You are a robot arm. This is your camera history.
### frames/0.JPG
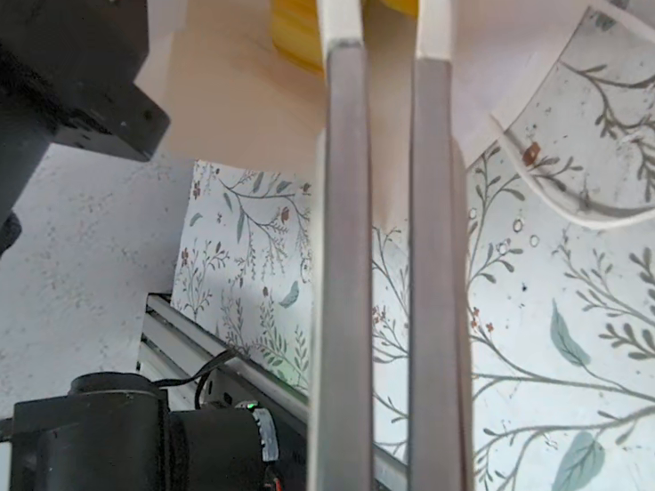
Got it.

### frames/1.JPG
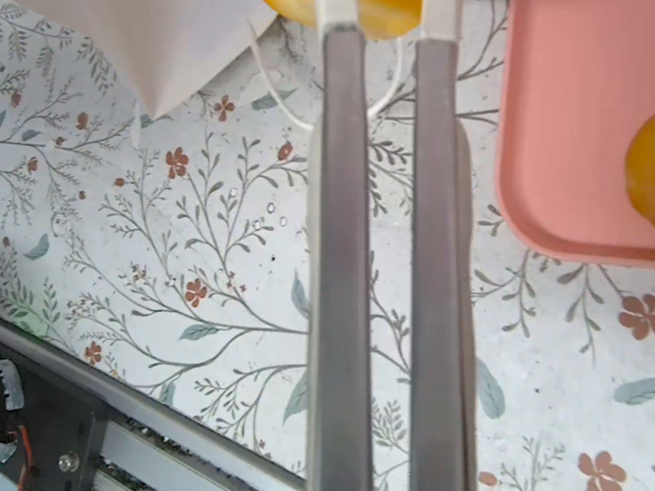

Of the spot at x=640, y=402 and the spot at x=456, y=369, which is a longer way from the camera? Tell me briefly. My answer is the spot at x=640, y=402.
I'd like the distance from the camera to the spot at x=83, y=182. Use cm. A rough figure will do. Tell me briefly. 43 cm from the camera.
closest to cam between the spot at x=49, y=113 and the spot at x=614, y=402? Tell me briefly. The spot at x=614, y=402 is nearer the lens.
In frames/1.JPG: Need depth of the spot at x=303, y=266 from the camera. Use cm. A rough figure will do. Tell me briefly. Approximately 32 cm.
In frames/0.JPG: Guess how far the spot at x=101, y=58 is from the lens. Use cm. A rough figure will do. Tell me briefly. 15 cm.
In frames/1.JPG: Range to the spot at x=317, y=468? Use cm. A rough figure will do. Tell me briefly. Maybe 7 cm.
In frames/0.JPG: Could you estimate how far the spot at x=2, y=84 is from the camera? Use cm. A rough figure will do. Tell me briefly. The depth is 16 cm.
